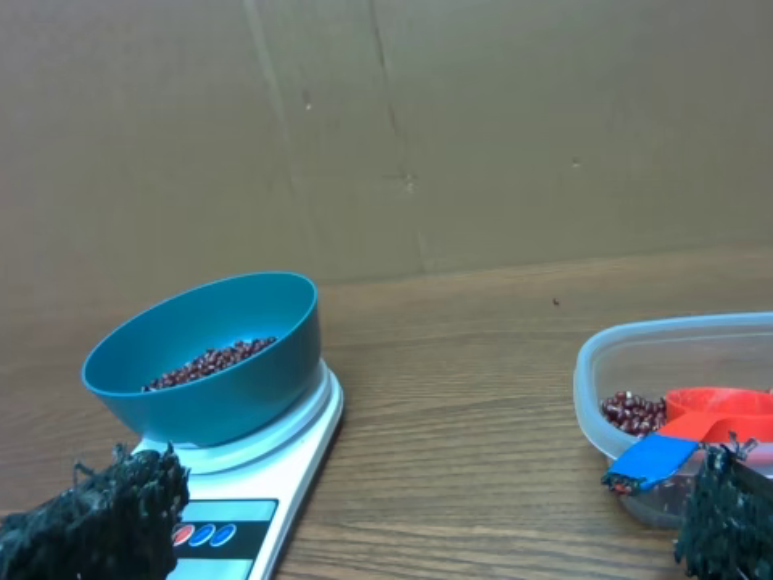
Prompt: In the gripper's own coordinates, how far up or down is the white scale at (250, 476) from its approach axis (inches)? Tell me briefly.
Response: Go 7.3 in down.

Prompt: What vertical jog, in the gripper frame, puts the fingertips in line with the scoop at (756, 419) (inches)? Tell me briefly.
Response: Move 3.6 in down.

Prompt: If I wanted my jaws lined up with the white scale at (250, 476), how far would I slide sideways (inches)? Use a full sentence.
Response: Seen from the wrist camera, the white scale at (250, 476) is offset from the fingertips by 5.0 in left.

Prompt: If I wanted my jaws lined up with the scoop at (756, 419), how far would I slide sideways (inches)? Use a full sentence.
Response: Seen from the wrist camera, the scoop at (756, 419) is offset from the fingertips by 6.0 in right.

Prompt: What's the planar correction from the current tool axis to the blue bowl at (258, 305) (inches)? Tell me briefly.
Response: The gripper should go 6.4 in left and 5.2 in down.

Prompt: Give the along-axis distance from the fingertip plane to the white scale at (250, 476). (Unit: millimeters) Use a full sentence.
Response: The gripper's remaining advance to be level with the white scale at (250, 476) is 189 mm.

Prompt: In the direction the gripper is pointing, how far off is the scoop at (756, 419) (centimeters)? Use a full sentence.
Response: The fingertips would draw even with the scoop at (756, 419) after a forward move of 13.3 cm.

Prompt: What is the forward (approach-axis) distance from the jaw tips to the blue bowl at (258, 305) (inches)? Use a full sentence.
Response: Depth-wise, along the approach, the blue bowl at (258, 305) lies in front of the fingers by 13.2 in.

